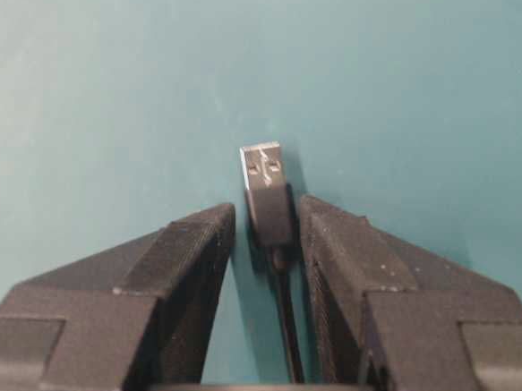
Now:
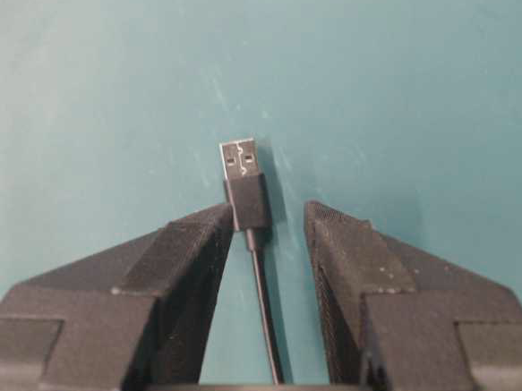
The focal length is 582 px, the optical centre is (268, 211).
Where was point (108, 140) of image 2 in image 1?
[108, 93]
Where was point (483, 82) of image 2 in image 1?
out of view
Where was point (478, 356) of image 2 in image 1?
on the gripper
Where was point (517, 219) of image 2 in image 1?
out of view
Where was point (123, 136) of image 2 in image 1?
[125, 89]
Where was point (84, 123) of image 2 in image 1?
[79, 74]
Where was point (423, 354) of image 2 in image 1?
on the gripper
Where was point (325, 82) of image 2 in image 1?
[373, 20]
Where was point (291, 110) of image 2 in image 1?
[331, 55]
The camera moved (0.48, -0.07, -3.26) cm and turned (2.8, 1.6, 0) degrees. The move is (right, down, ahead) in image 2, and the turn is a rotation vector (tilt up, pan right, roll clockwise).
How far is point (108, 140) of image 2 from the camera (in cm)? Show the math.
In image 1: (108, 93)
Lens distortion: small
Without the rotation = (108, 93) rotated by (-2.8, -1.6, 0) degrees = (92, 122)
Disparity in y = 122 - 140 = -18 px
Pixels from centre = 122 - 211 = -89 px
Depth = (focal length × move down - pixels from centre × move ahead) / disparity = (582 × (-0.07) - (-89) × (-3.26)) / (-18) = (-40.74 - 290.14) / (-18) = -330.88 / (-18) = 18.4 cm
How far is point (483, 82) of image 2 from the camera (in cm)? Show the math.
In image 1: out of view, so can't triangulate
Estimated depth ≈ 17.9 cm
